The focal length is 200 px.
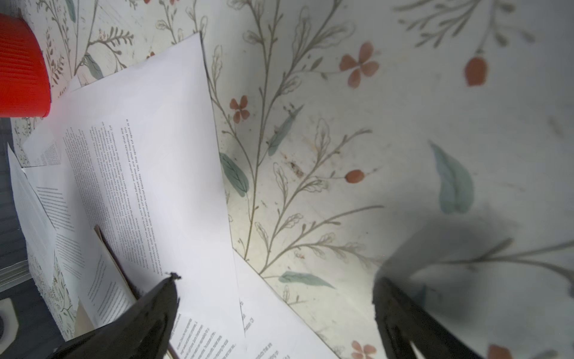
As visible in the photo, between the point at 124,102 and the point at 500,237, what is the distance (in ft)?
0.778

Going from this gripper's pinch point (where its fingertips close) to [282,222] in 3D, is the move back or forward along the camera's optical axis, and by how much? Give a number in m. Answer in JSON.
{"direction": "forward", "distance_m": 0.020}

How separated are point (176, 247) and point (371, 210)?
162 mm

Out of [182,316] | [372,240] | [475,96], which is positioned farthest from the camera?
[182,316]

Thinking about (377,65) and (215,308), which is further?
(215,308)

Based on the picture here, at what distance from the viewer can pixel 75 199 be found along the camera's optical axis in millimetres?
280

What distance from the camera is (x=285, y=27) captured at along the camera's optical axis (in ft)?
0.294

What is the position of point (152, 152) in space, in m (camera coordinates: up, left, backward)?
(0.017, 0.101, -0.163)

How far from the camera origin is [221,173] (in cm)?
12.9

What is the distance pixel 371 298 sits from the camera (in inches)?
3.84

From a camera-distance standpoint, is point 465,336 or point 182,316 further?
point 182,316

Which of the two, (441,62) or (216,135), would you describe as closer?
(441,62)

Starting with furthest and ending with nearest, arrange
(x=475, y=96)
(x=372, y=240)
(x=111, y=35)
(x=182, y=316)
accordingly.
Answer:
1. (x=182, y=316)
2. (x=111, y=35)
3. (x=372, y=240)
4. (x=475, y=96)

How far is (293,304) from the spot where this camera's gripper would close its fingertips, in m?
0.039

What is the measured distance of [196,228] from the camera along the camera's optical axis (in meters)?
0.155

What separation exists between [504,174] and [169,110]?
17.2 cm

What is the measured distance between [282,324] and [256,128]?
0.389 feet

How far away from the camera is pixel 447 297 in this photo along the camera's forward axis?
0.266 feet

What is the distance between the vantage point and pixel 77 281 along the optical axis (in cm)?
37.5

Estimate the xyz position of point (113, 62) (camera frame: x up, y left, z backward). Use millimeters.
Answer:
(85, 131, -161)

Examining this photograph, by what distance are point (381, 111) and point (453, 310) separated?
0.265ft

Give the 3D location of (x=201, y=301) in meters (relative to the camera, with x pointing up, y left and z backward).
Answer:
(-0.102, 0.065, -0.174)

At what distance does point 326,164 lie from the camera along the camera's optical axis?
0.094 meters

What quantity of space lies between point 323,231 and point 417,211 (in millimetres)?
42

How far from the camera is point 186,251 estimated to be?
0.169 metres

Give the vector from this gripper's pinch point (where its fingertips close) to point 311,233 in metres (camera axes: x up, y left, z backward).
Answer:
(0.022, -0.019, -0.012)

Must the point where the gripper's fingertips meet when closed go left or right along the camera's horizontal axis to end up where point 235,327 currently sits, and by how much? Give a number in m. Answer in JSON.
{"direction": "left", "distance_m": 0.032}
